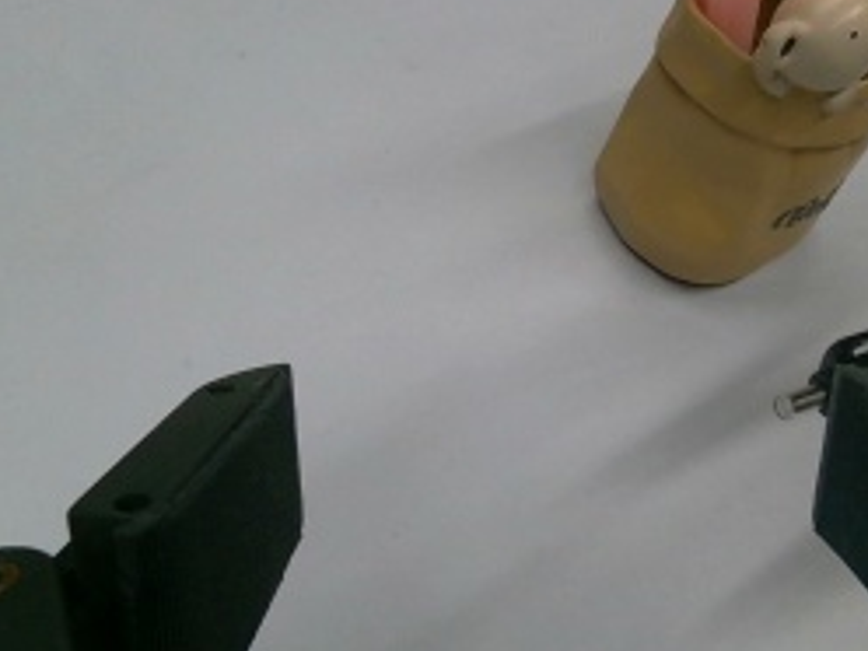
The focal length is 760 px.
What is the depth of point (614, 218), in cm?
25.7
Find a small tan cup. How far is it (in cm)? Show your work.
Pixel: (726, 166)
Endpoints: (648, 64), (851, 165)
Span in pixels = sqrt((851 - 648)^2 + (165 - 64)^2) = 227 px
Physical span: about 6.7 cm
Depth = focal length * physical span / span in pixels = 760 * 6.7 / 227 = 22.4 cm
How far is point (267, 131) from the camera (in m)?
0.27
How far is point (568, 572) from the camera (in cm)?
20.0
